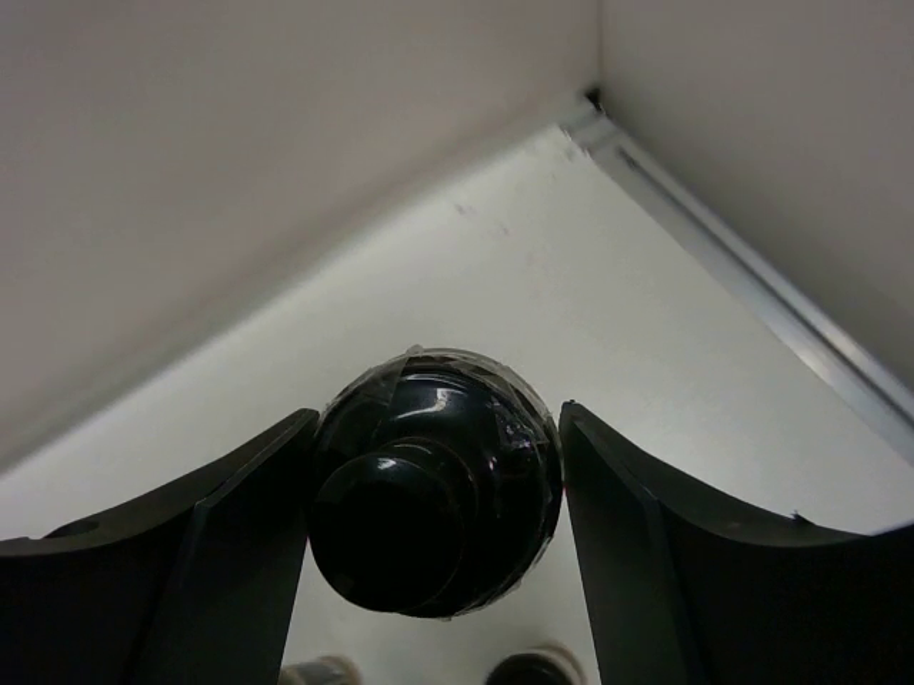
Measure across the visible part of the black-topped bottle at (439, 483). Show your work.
True span ≈ 5.5 cm
Endpoints: (313, 471), (561, 495)
Span in the image = √((561 − 313)² + (495 − 471)²) = 249 px
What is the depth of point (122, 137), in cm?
31.7
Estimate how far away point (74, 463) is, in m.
0.448
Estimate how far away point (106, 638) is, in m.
0.060
